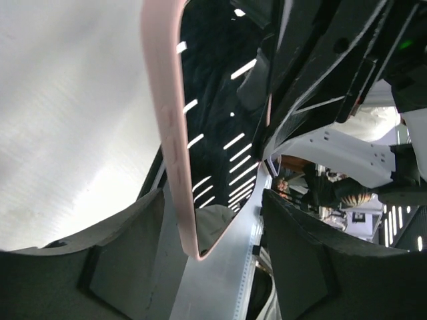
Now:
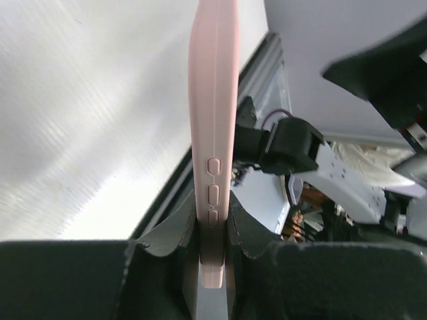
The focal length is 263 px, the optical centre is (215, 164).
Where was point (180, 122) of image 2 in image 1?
[146, 120]
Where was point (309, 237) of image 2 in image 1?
[295, 201]
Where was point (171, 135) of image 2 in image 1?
[140, 135]
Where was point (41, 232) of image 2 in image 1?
hidden
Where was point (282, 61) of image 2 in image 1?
hidden
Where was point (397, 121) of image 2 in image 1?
moved
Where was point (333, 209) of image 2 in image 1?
[315, 171]
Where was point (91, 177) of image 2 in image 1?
[63, 196]
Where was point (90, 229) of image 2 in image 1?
hidden
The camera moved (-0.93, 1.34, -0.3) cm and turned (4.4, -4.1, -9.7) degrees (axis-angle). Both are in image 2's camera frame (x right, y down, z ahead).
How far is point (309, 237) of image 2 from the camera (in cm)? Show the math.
Match in image 1: (295, 201)
Lens distortion: small
With the camera's turn undone = (295, 201) rotated by (-4.4, 4.1, 9.7) degrees = (308, 238)
Parallax in x = 308 - 309 = -1 px, too small to triangulate
Depth by eye ~ 327.8 cm
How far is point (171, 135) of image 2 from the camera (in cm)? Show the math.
Match in image 1: (140, 135)
Lens distortion: small
With the camera's turn undone = (140, 135) rotated by (-4.4, 4.1, 9.7) degrees = (164, 145)
Parallax in y = 145 - 135 = 10 px
Pixels from centre = 145 - 164 = -19 px
Depth = (focal length * move down - pixels from centre * move ahead) / parallax = (263 * 1.34 - (-19) * (-0.3)) / 10 = (352.42 - 5.7) / 10 = 346.72 / 10 = 34.7 cm
